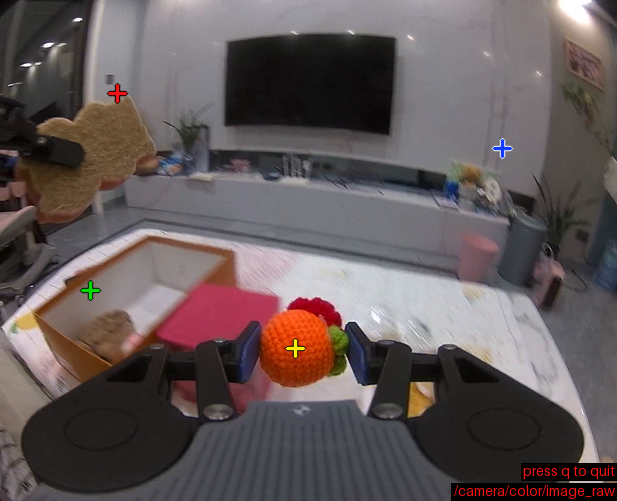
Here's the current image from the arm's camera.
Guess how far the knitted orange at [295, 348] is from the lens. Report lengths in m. 0.12
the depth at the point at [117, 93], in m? 1.96
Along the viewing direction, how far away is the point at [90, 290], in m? 0.38
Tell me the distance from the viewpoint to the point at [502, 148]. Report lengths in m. 1.52
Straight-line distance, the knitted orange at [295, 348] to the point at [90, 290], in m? 0.44
